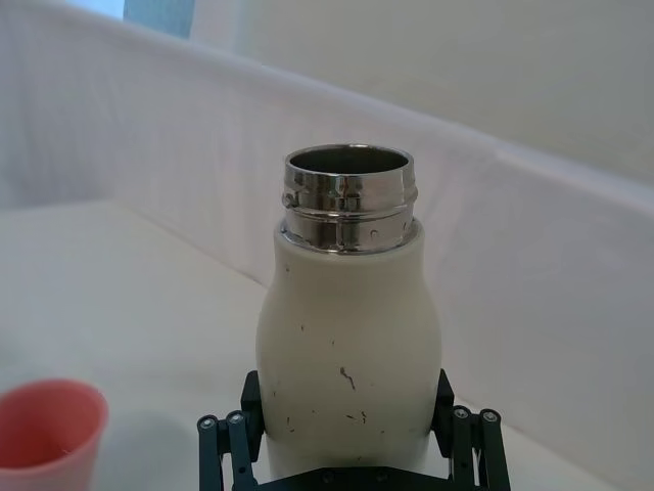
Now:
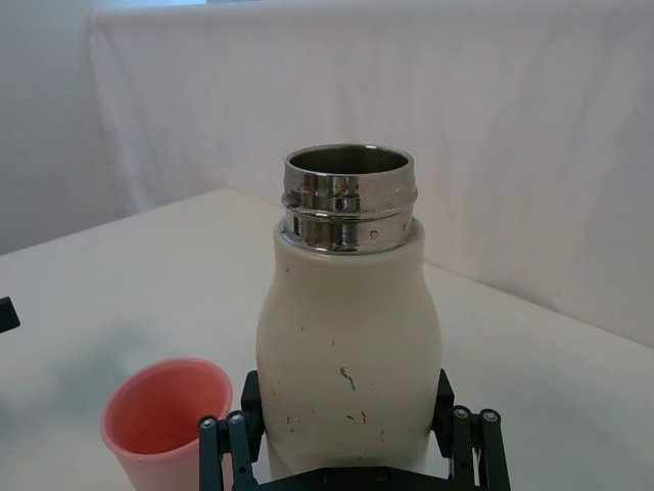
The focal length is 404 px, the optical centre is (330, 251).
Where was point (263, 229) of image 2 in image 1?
[146, 250]
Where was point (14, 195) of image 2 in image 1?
out of view
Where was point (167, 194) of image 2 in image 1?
[38, 189]
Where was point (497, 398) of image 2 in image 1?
hidden
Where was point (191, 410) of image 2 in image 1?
[56, 429]
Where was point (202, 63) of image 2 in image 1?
[112, 74]
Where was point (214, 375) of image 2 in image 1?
[89, 397]
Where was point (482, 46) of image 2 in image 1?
[368, 142]
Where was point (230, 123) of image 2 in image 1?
[130, 138]
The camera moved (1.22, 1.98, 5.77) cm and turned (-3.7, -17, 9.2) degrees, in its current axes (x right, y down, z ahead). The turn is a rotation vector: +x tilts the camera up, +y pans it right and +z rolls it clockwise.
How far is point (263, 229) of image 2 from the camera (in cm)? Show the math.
Same point in image 1: (146, 250)
Lens distortion: small
Without the rotation = (146, 250) rotated by (3.7, 17, -9.2) degrees = (276, 243)
Parallax in y = 243 - 229 = 14 px
Pixels from centre = 243 - 251 = -8 px
Depth = (focal length * move down - pixels from centre * move ahead) / parallax = (404 * 1.98 - (-8) * 5.77) / 14 = (799.92 - (-46.16)) / 14 = 846.08 / 14 = 60.4 cm
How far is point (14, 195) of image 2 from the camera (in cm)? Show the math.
Same point in image 1: out of view, so can't triangulate
Depth by eye ~ 82.6 cm
